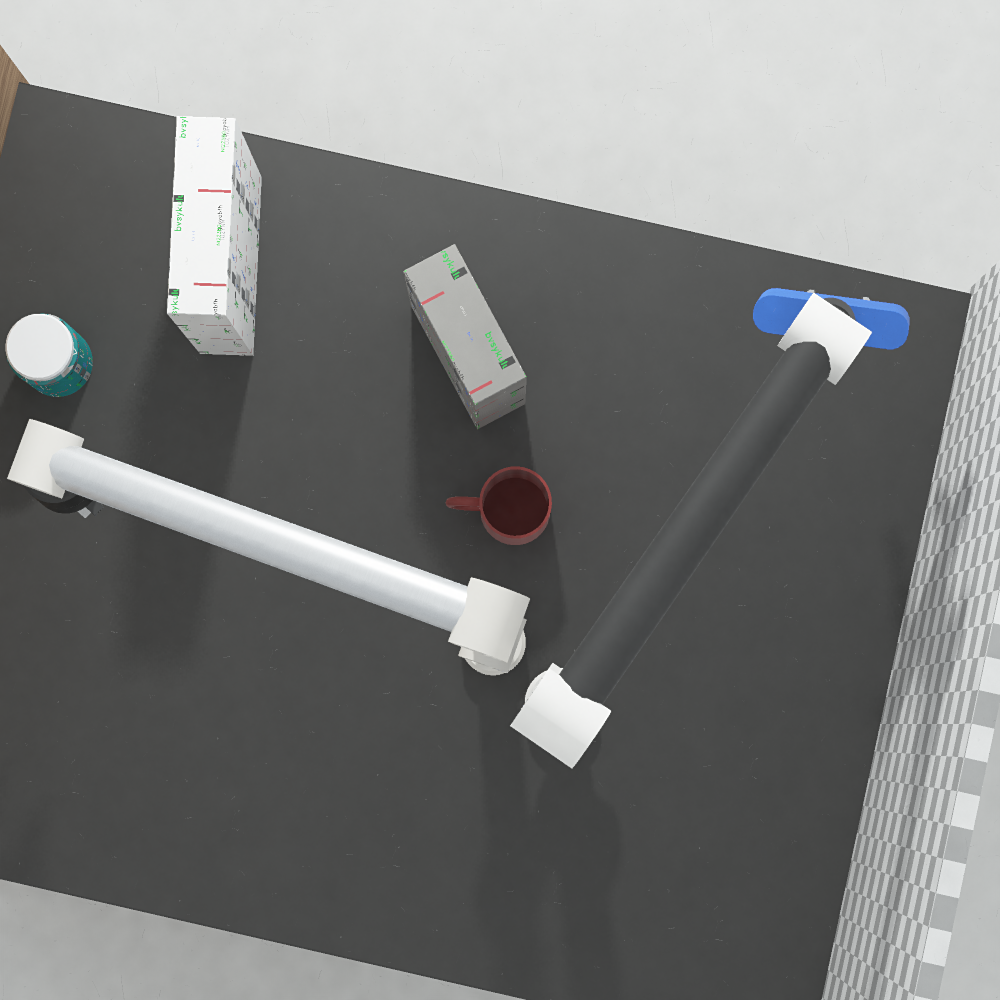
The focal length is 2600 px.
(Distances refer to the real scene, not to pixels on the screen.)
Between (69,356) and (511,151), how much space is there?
0.949m

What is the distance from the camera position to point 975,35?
3.507m

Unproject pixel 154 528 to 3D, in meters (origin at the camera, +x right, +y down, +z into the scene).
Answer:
(-0.377, 0.031, 2.842)

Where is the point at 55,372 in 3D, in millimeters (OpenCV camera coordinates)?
(-466, -134, 2730)

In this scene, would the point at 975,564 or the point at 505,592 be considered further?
the point at 975,564

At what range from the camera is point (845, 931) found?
2.734m

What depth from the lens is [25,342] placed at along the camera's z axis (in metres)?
2.733

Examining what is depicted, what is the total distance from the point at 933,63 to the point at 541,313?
921 mm

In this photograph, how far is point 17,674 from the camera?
9.280 ft

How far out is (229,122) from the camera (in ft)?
8.511

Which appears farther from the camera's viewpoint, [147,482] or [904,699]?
[904,699]

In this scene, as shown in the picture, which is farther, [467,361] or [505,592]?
[467,361]

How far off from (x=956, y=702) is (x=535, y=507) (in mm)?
628

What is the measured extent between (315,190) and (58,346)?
0.347 meters

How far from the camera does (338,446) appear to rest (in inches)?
112.17

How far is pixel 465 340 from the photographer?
2635mm

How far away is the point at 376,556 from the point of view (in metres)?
2.246
